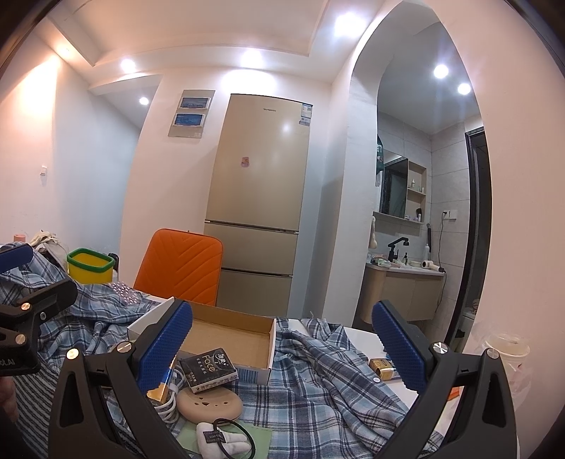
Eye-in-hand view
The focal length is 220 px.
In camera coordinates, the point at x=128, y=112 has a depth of 2.2 meters.
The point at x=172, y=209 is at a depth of 1.6 meters.
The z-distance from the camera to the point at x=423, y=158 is 1.8 meters.
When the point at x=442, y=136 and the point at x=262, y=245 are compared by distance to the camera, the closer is the point at x=262, y=245.
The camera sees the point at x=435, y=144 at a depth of 1.7 meters.
